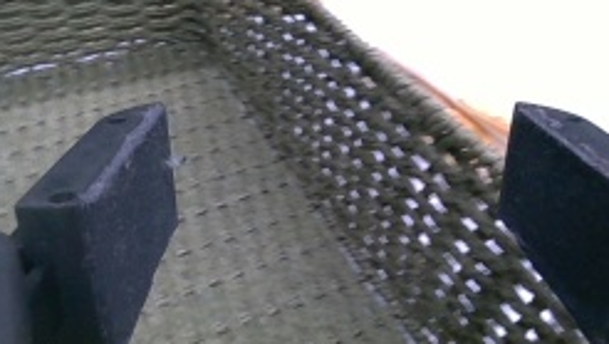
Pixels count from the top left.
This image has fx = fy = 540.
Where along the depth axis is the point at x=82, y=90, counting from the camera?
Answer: about 38.1 centimeters
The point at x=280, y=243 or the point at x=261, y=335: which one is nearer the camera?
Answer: the point at x=261, y=335
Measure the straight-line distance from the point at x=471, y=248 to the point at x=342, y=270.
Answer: about 9.5 centimeters
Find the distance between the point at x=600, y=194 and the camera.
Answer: about 8.2 centimeters
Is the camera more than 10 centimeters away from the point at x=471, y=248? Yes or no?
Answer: yes
